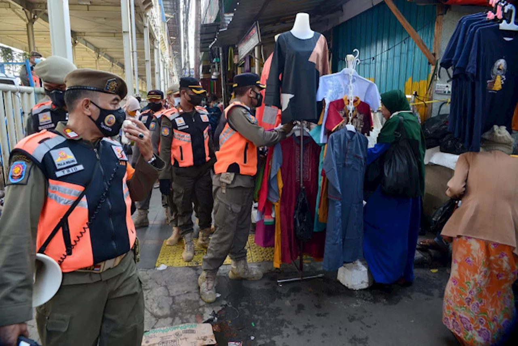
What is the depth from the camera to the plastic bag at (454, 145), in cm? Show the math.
Edge pixels: (439, 149), (466, 149)
Actual size across the view ~ 35.7 cm
Apparent size = 466 - 439 = 27 px
Focal length ~ 340 px
Distance = focal length * actual size / apparent size = 340 * 35.7 / 27 = 449.6 cm
